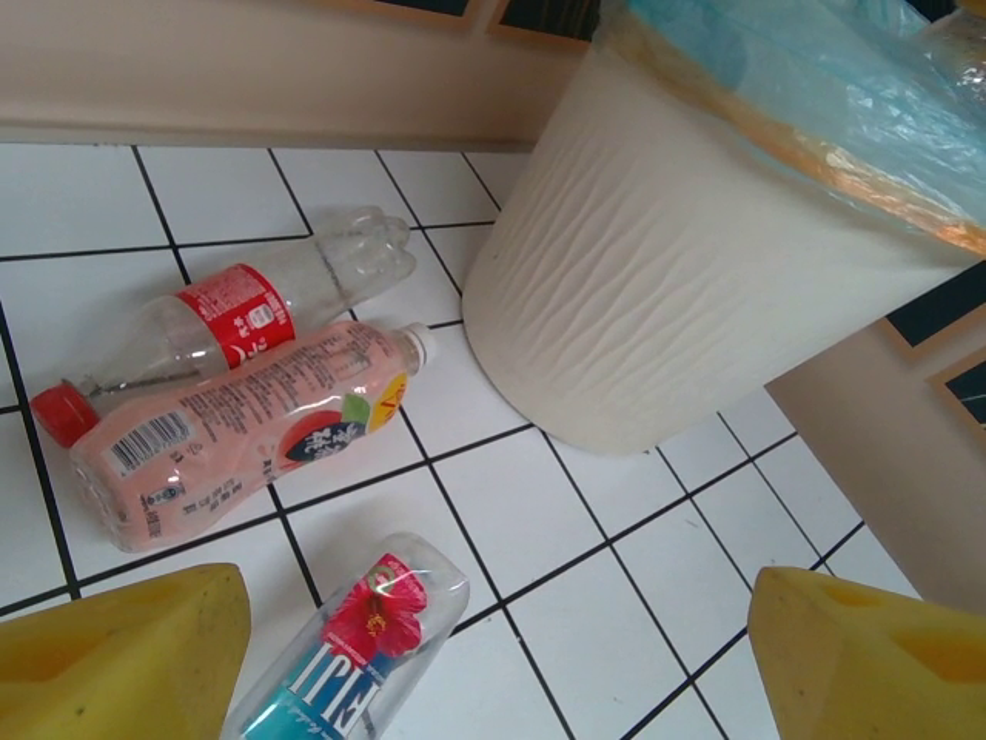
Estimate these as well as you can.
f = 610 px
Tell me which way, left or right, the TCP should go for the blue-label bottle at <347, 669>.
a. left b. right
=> a
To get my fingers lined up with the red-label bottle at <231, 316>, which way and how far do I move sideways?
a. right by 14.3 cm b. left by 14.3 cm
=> b
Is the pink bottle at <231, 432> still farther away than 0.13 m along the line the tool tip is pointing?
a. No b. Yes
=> b
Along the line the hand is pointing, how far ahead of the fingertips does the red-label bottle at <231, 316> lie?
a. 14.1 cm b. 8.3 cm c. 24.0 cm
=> c
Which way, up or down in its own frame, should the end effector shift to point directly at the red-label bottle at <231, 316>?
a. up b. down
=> b
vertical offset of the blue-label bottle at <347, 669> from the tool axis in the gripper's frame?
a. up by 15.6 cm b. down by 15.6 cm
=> b
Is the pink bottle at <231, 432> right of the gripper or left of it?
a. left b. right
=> a
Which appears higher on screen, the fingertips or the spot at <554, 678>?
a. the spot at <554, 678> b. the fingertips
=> b
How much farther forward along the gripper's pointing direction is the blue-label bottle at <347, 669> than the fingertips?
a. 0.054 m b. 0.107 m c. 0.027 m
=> b
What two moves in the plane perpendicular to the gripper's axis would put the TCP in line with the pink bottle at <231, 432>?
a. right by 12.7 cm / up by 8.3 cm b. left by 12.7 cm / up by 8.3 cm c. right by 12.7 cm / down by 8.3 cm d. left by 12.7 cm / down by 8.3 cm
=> d
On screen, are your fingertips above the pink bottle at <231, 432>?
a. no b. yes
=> a
